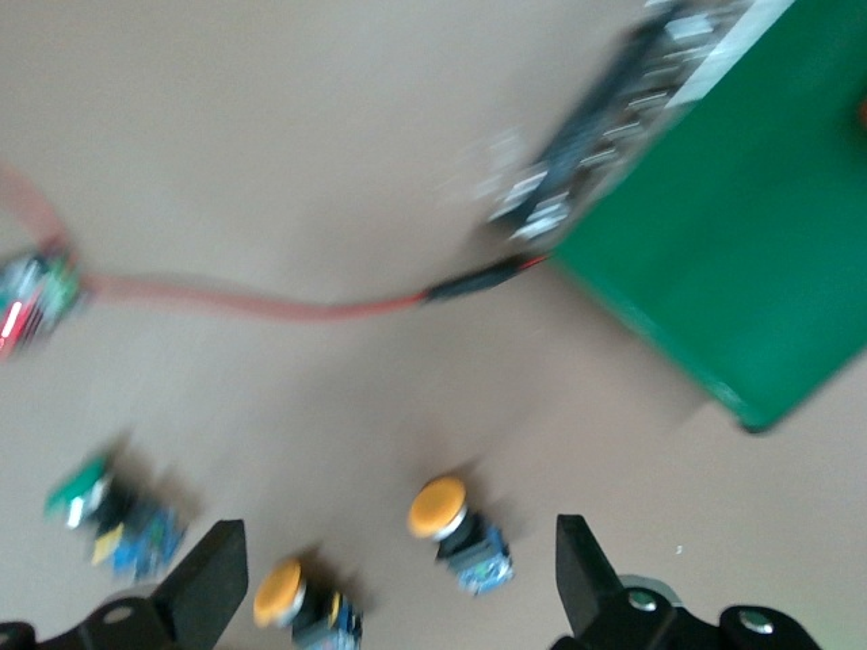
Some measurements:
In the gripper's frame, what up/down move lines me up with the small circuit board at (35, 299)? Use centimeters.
6.8 centimeters up

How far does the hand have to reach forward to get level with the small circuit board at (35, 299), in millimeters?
about 127 millimeters

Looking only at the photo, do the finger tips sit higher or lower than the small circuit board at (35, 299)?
lower

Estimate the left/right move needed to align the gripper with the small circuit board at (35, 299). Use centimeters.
21.0 centimeters left

